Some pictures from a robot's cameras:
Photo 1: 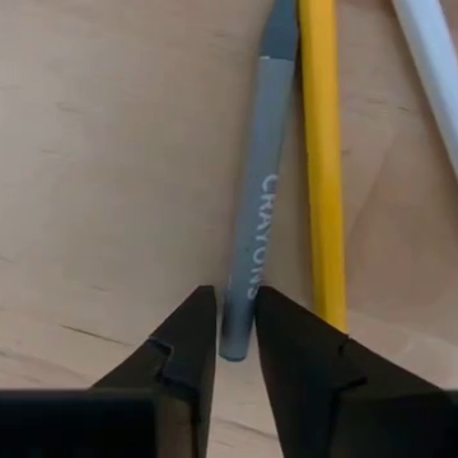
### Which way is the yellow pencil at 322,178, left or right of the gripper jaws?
right

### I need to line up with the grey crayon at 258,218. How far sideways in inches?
0.1 to the right

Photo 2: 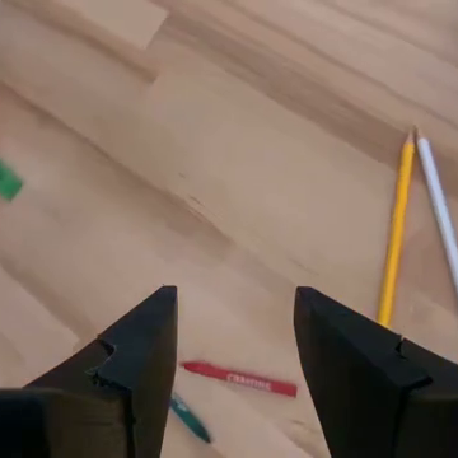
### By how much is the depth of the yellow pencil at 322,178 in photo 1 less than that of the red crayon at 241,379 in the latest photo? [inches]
8.4

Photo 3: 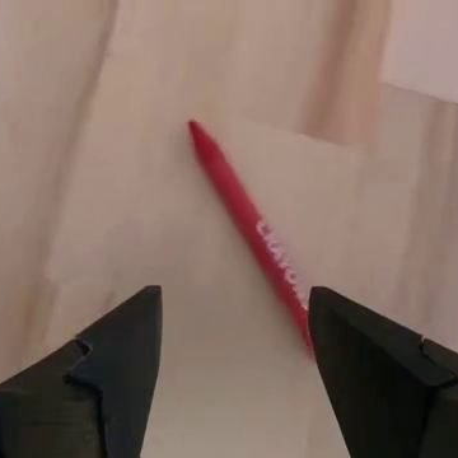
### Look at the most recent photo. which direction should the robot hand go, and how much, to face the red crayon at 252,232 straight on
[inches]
0.2 to the right, 0.3 up

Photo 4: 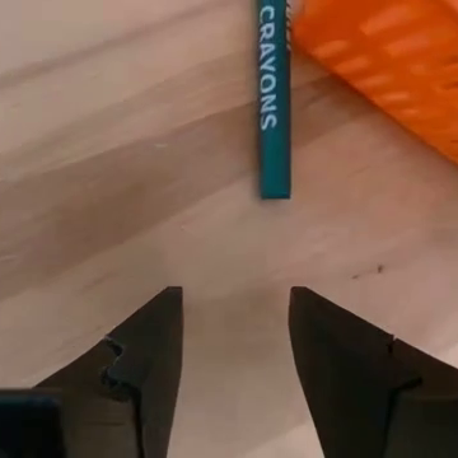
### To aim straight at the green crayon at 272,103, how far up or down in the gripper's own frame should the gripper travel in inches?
1.9 up

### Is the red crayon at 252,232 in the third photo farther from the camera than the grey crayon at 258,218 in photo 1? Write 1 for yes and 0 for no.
1

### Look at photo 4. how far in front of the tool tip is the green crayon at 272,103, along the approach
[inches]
0.8

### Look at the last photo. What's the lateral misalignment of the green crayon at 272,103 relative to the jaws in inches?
0.3 to the right

